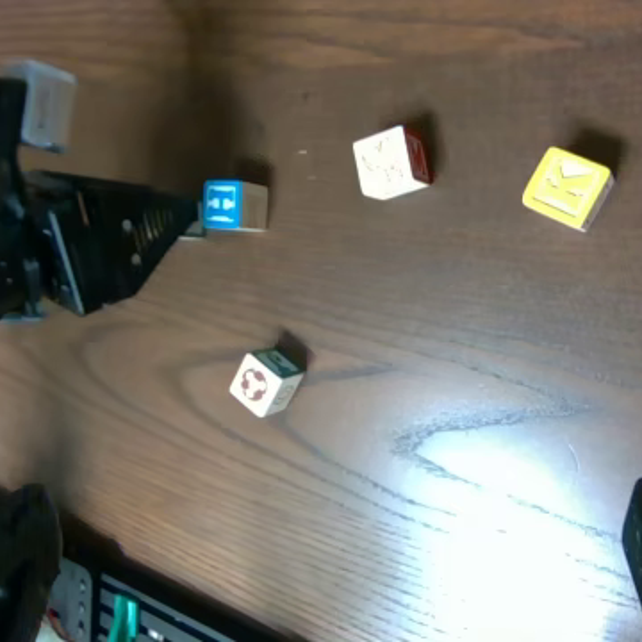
- If the yellow block @ (571, 184) stays put and the white block @ (393, 166) is nudged sideways toward it, is the white block @ (393, 166) nudged left or right?
- right
- Measuring sideways from the yellow block @ (571, 184), which edge of the frame, right or left, could a ruler reach in the shortest distance?
- right
